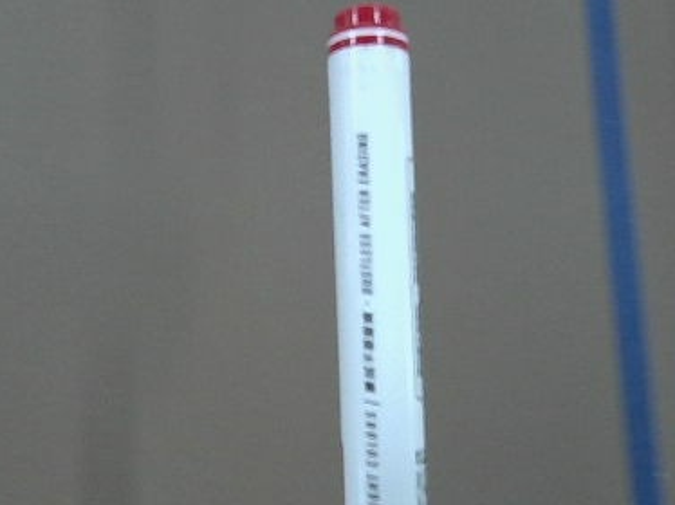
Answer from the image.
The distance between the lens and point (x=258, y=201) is 12.1 inches.
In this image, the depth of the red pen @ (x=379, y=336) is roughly 5.5 inches.
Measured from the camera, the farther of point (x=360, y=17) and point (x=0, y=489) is point (x=0, y=489).
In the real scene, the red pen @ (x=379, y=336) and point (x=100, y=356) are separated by 7.5 inches, point to point.
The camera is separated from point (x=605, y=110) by 12.1 inches.
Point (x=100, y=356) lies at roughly 11.9 inches from the camera.
